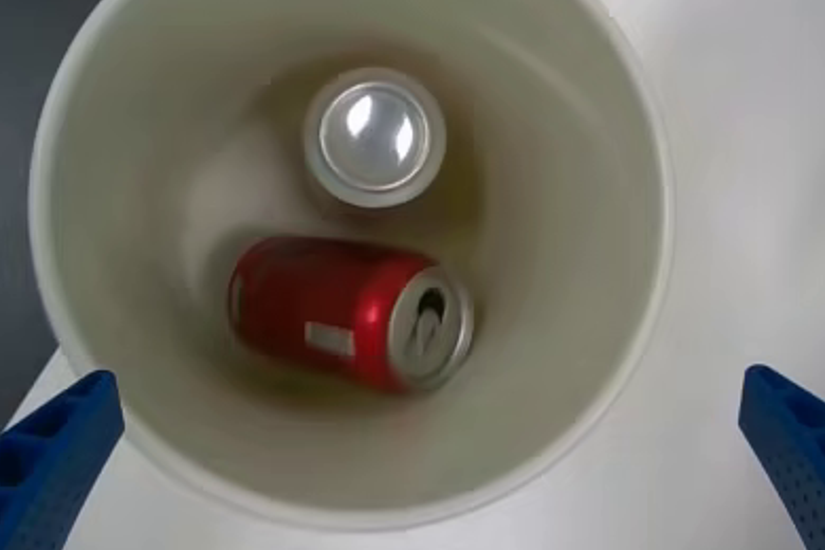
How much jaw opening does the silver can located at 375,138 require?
around 6.1 centimeters
